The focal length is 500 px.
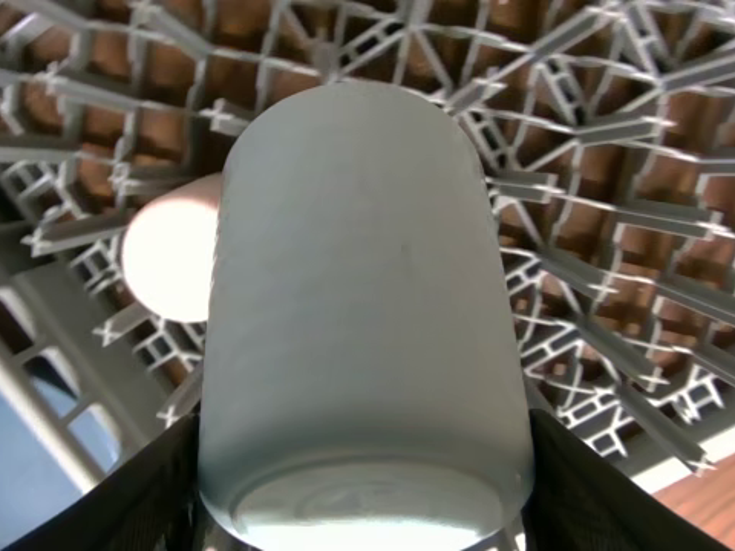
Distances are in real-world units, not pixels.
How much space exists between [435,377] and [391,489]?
1.8 centimetres

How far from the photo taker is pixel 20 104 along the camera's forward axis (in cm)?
29.3

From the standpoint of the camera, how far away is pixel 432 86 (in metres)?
0.289

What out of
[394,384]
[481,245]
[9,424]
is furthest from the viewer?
[9,424]

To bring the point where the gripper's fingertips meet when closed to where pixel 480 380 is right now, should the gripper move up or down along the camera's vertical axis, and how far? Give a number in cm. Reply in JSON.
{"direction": "up", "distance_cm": 1.8}

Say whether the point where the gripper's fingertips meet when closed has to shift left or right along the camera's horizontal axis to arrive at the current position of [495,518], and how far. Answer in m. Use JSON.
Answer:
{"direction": "right", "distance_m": 0.025}

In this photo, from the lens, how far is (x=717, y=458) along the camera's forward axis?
320 mm

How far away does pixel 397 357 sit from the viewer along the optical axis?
0.075 meters

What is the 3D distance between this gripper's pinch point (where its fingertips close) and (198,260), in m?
0.139

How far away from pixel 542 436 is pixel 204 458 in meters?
0.057

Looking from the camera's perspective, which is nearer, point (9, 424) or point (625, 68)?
point (625, 68)

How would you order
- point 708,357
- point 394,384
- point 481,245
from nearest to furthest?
1. point 394,384
2. point 481,245
3. point 708,357

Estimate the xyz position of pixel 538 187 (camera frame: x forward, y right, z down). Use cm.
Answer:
(22.1, 7.5, -3.9)

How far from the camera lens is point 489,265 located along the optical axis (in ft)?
0.316

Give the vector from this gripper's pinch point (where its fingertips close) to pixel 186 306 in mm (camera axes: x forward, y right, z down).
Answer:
(120, -76, -21)

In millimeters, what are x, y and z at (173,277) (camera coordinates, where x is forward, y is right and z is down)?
(210, -83, 1)

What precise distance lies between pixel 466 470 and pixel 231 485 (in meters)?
0.035

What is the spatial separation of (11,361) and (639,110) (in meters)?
0.360

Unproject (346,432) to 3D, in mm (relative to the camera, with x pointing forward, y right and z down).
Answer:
(70, -3, 22)

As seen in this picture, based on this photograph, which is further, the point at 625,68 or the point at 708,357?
the point at 708,357

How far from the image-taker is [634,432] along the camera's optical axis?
334 mm

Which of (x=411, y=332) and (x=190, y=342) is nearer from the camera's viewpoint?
(x=411, y=332)

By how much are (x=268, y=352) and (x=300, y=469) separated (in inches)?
0.72

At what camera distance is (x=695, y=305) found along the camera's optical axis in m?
0.271

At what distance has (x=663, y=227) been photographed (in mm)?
251

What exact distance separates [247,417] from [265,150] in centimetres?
5.4

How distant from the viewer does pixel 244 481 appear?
74 mm
